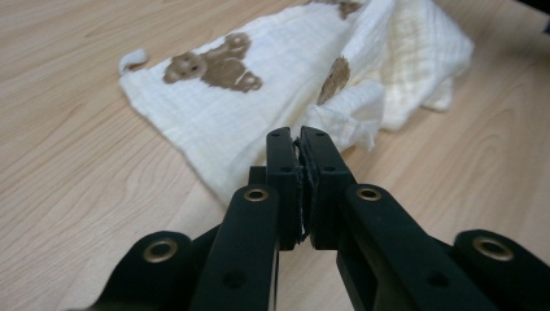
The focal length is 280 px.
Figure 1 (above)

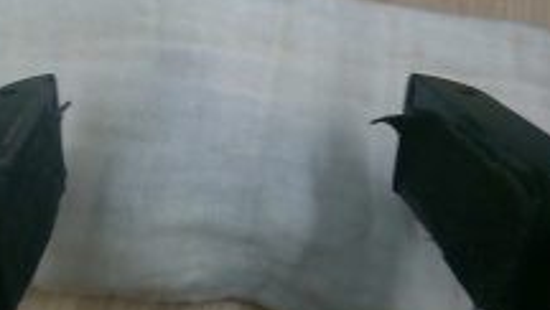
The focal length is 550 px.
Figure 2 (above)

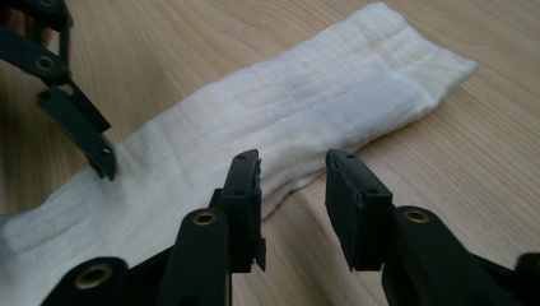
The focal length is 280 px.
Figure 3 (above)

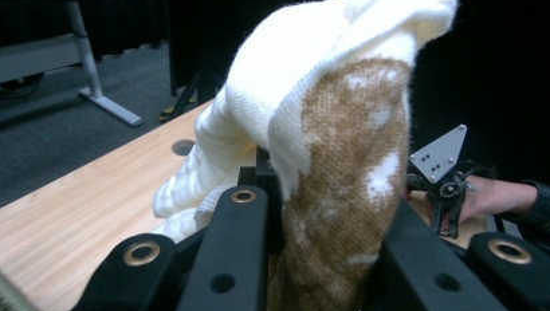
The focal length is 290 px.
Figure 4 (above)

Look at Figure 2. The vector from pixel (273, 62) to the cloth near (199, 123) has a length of one inch.
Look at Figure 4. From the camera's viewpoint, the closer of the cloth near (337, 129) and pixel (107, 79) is the cloth near (337, 129).
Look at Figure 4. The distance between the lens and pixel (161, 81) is eighty-three inches.
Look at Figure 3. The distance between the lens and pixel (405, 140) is five inches.
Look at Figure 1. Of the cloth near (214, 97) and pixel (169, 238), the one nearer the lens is pixel (169, 238).
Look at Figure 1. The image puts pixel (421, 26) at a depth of eight inches.
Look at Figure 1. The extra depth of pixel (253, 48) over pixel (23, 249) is four inches.
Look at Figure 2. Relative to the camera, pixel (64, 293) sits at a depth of four inches.
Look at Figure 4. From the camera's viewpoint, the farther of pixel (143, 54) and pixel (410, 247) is pixel (143, 54).
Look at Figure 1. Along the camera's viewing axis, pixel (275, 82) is nine inches out.
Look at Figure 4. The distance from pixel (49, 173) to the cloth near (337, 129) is sixty-four inches.
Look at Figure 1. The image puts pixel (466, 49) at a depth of eight inches.
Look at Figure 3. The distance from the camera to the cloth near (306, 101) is five inches.
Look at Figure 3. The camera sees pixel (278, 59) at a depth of six inches.
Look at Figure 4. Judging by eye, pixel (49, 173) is fifty-one inches from the camera.
